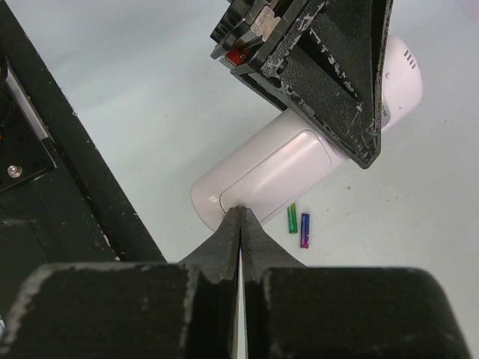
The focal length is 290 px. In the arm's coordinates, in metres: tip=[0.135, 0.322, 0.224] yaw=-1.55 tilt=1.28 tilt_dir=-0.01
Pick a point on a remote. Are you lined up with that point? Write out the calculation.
Remote: pixel (281, 172)
Where the gripper would land if it went straight down: (220, 263)
Error right in the image ≈ 0.019 m
Error up in the image ≈ 0.019 m
Image right, in the arm's axes = (cos(yaw), sin(yaw)) = (cos(-1.55), sin(-1.55)) = (0.021, -1.000)
Image up, in the arm's axes = (-sin(yaw), cos(yaw)) = (1.000, 0.021)
Move = error right × image right + error up × image up = 0.019 × (0.021, -1.000) + 0.019 × (1.000, 0.021) = (0.019, -0.019) m
New position = tip + move = (0.135, 0.322) + (0.019, -0.019) = (0.154, 0.303) m
Distance to move = √(0.019² + (-0.019)²) = 0.027 m
Lined up (within 0.02 m)? 0.027 ≥ 0.02, so no
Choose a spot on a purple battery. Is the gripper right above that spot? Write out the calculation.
Purple battery: pixel (304, 230)
Where the gripper would land if it went straight down: (220, 263)
Error right in the image ≈ 0.103 m
Error up in the image ≈ 0.040 m
Image right, in the arm's axes = (cos(yaw), sin(yaw)) = (cos(-1.55), sin(-1.55)) = (0.021, -1.000)
Image up, in the arm's axes = (-sin(yaw), cos(yaw)) = (1.000, 0.021)
Move = error right × image right + error up × image up = 0.103 × (0.021, -1.000) + 0.040 × (1.000, 0.021) = (0.042, -0.102) m
New position = tip + move = (0.135, 0.322) + (0.042, -0.102) = (0.177, 0.220) m
Distance to move = √(0.042² + (-0.102)²) = 0.110 m
Lined up (within 0.02 m)? 0.110 ≥ 0.02, so no
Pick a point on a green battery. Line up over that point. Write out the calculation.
Green battery: pixel (292, 218)
Where the gripper would land if it went straight down: (220, 263)
Error right in the image ≈ 0.087 m
Error up in the image ≈ 0.054 m
Image right, in the arm's axes = (cos(yaw), sin(yaw)) = (cos(-1.55), sin(-1.55)) = (0.021, -1.000)
Image up, in the arm's axes = (-sin(yaw), cos(yaw)) = (1.000, 0.021)
Move = error right × image right + error up × image up = 0.087 × (0.021, -1.000) + 0.054 × (1.000, 0.021) = (0.056, -0.086) m
New position = tip + move = (0.135, 0.322) + (0.056, -0.086) = (0.191, 0.236) m
Distance to move = √(0.056² + (-0.086)²) = 0.103 m
Already lined up (within 0.02 m)? 0.103 ≥ 0.02, so no
